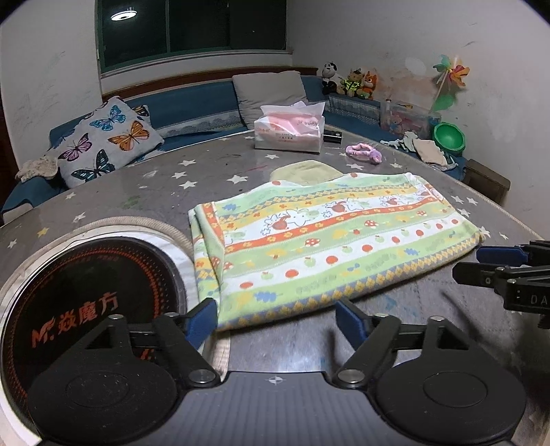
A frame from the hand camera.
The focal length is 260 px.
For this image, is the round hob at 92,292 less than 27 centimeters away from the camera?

Yes

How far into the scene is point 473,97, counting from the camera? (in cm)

About 113.0 centimeters.

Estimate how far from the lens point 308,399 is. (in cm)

Looks like 5.2 centimeters.

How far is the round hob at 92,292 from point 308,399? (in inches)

Roughly 9.3 inches in a straight line.

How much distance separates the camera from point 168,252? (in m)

Somewhere near 0.242 meters.

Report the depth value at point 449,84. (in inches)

47.4 inches.

